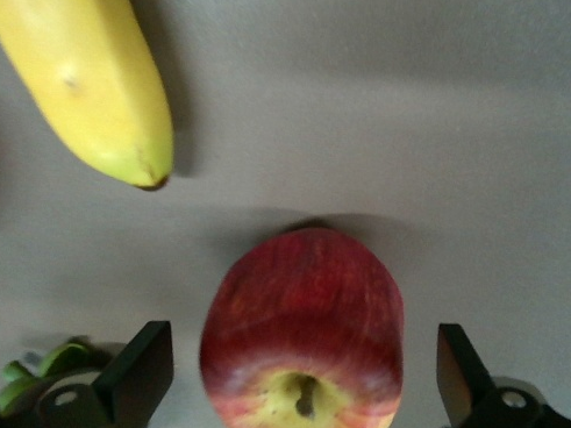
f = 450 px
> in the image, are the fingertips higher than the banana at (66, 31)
No.
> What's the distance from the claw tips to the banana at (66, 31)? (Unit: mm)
The gap is 127 millimetres.
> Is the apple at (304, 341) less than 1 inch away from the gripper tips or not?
no
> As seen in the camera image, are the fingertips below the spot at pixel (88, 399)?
No.
